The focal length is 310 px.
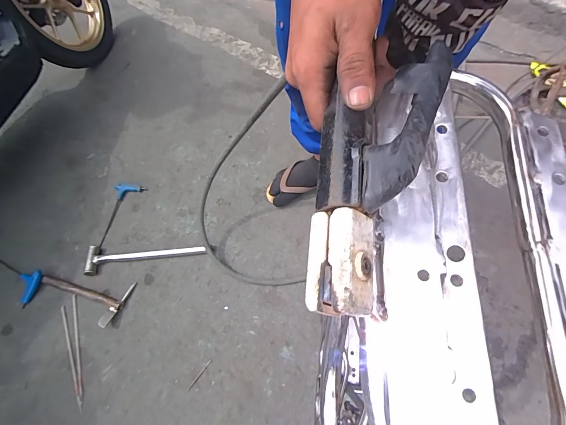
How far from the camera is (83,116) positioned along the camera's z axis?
107.6 centimetres

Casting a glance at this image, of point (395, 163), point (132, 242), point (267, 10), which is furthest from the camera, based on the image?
point (267, 10)

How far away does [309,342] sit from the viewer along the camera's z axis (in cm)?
68.7

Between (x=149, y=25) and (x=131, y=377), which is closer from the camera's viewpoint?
(x=131, y=377)

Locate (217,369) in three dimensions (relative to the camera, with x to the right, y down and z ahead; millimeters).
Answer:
(-140, 334, 667)

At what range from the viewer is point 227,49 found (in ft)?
3.975

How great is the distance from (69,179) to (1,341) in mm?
458

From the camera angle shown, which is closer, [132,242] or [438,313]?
[438,313]

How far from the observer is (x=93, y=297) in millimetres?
735

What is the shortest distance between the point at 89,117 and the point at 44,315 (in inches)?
26.23

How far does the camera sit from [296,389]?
64.4 centimetres

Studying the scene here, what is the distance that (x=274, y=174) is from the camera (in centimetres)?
92.2

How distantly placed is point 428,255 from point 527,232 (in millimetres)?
79

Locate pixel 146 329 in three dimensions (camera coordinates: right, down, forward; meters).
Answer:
(-0.310, 0.266, 0.714)

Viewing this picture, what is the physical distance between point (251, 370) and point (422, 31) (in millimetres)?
652

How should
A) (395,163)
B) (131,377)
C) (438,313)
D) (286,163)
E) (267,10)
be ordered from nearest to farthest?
(395,163)
(438,313)
(131,377)
(286,163)
(267,10)

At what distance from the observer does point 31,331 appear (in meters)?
0.720

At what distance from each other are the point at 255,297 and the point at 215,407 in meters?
0.234

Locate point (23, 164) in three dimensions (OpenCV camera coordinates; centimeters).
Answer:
(-82.5, -15.1, 99.7)

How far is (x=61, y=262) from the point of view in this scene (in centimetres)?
80.2

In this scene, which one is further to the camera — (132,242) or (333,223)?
(132,242)

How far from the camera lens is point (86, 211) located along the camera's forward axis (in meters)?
0.890

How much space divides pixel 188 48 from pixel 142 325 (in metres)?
1.032
